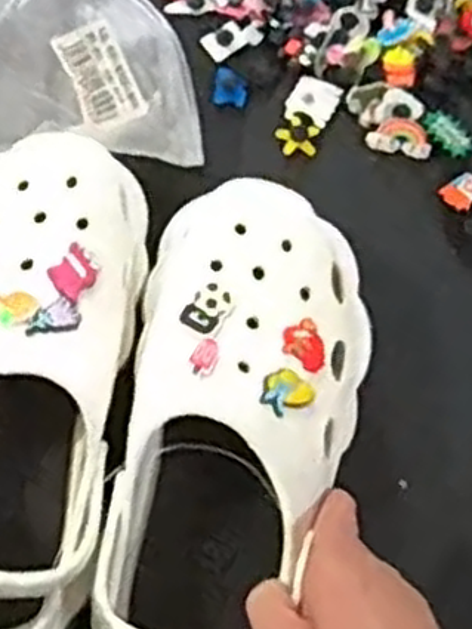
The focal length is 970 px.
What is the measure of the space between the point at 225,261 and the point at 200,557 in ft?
0.47

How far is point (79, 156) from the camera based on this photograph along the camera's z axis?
51.4cm

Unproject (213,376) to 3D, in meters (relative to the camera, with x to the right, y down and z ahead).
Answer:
(-0.011, 0.028, 0.468)

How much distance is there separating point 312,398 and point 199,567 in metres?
0.10

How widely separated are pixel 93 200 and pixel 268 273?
9.8 centimetres

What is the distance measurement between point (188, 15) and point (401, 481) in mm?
309

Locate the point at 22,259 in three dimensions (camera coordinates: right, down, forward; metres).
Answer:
(-0.109, -0.027, 0.489)

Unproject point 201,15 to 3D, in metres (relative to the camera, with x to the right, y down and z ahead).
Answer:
(-0.021, -0.193, 0.611)

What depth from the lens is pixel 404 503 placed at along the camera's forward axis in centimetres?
56.4

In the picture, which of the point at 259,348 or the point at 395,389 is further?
the point at 395,389

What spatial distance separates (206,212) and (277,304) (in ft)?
0.21

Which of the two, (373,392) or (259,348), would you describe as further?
(373,392)

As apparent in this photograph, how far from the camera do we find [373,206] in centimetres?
59.8

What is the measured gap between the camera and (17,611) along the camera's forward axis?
49.3 centimetres

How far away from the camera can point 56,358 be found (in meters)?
0.47

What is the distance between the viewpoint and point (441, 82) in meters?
0.61

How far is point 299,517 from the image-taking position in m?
0.47

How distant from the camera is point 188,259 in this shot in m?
0.51

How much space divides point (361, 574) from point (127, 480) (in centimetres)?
10.9

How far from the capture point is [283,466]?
0.47 meters

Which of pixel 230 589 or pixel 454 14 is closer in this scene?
pixel 230 589
